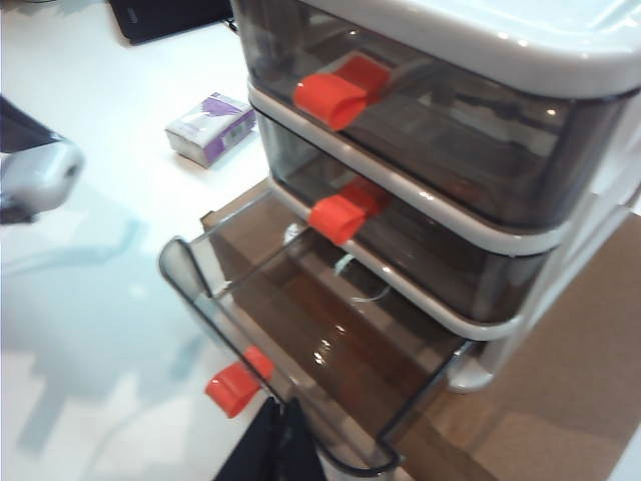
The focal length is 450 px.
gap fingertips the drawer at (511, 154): 78 mm
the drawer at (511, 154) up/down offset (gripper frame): up by 42 mm
